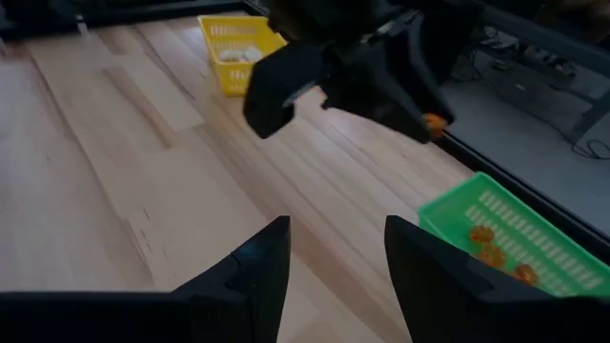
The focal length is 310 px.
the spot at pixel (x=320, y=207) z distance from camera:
0.329 m
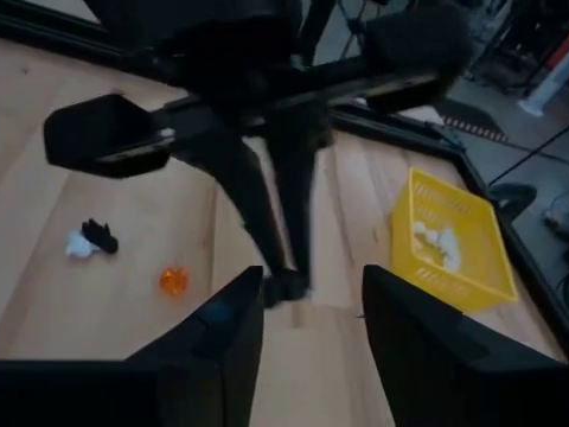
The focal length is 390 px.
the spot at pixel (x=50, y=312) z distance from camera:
0.259 m
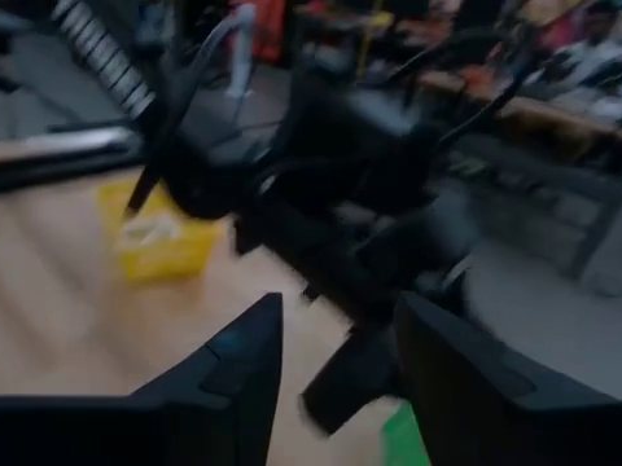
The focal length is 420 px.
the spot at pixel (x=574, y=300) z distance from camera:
2.158 m
